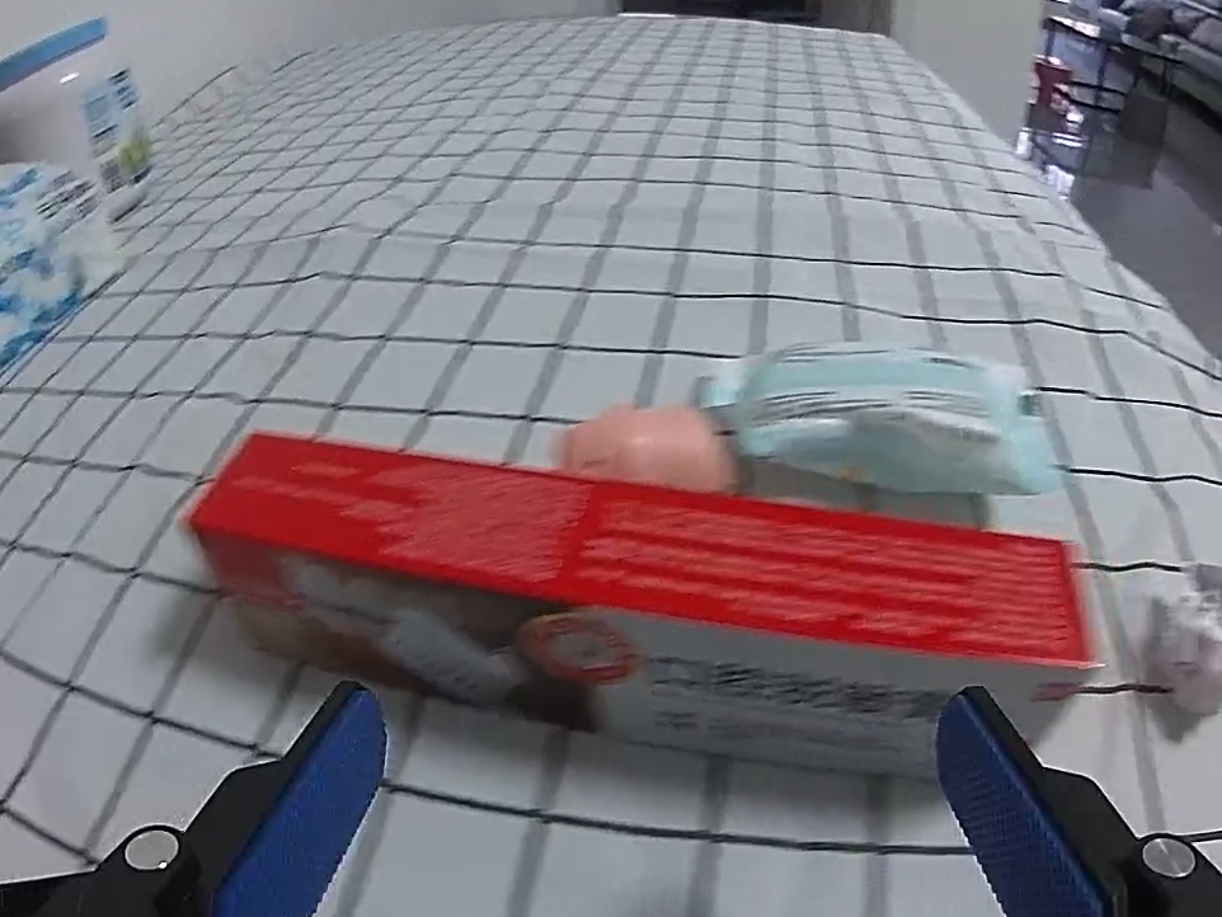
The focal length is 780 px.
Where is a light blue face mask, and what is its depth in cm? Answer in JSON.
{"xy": [905, 421], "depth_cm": 22.4}
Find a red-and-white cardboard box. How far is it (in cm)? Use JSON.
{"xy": [714, 621], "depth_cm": 14.8}
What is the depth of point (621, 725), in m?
0.179
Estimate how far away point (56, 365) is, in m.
0.319
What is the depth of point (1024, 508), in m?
0.241
